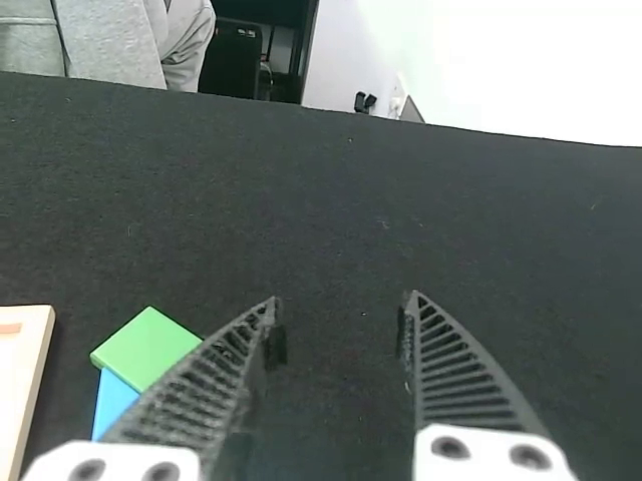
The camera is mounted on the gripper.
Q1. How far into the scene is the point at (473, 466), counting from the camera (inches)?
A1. 3.0 inches

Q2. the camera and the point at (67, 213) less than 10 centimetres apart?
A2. no

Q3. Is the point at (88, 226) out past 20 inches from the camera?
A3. no

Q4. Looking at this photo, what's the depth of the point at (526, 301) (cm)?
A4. 26.0 centimetres

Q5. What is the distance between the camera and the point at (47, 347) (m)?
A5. 0.197 metres

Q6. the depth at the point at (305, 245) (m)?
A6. 0.265 metres

